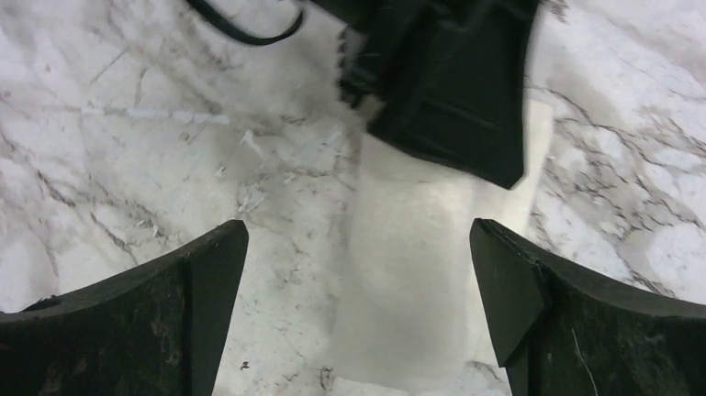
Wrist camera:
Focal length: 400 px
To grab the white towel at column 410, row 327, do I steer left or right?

Right.

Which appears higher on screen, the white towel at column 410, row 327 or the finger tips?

The finger tips.

